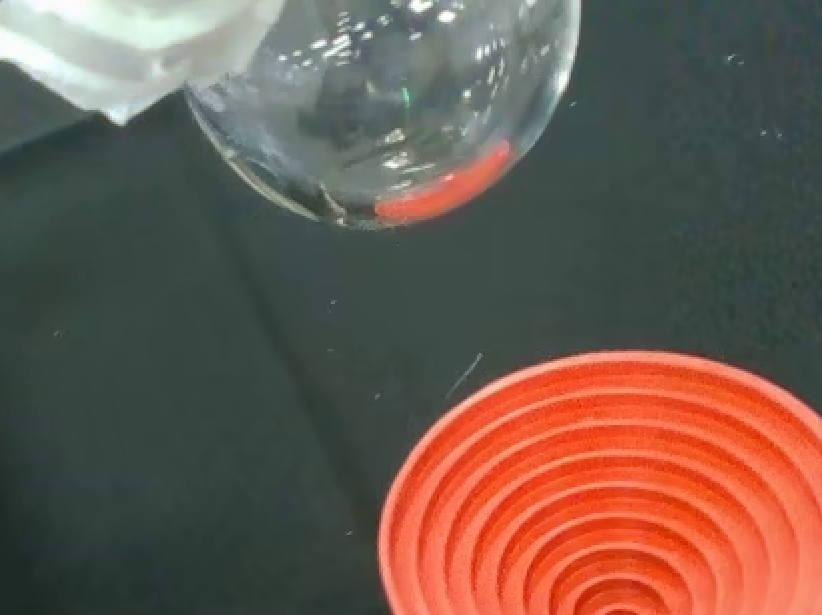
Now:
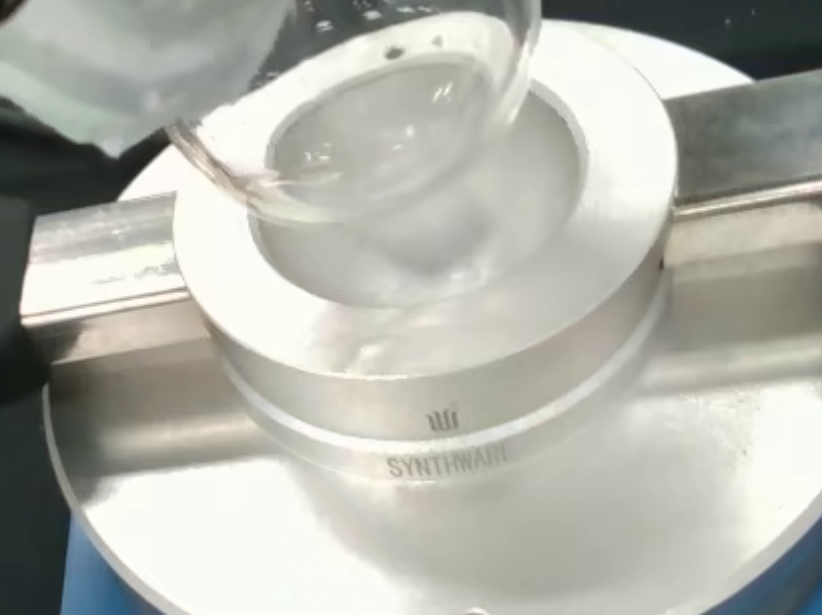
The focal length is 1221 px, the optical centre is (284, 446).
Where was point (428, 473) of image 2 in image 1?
out of view
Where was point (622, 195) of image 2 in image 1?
out of view
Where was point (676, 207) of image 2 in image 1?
out of view
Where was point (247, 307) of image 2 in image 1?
out of view
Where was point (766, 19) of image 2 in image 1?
out of view
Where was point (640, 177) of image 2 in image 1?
out of view
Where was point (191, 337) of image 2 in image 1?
out of view
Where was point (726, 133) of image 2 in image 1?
out of view
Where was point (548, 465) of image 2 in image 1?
out of view
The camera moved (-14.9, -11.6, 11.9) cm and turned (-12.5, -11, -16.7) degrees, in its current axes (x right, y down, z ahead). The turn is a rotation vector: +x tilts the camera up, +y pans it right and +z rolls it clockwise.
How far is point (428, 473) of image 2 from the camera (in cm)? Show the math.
Match in image 1: out of view, so can't triangulate
Estimated depth ≈ 18.8 cm
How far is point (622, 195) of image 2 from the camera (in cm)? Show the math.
Match in image 1: out of view, so can't triangulate
Estimated depth ≈ 17.7 cm
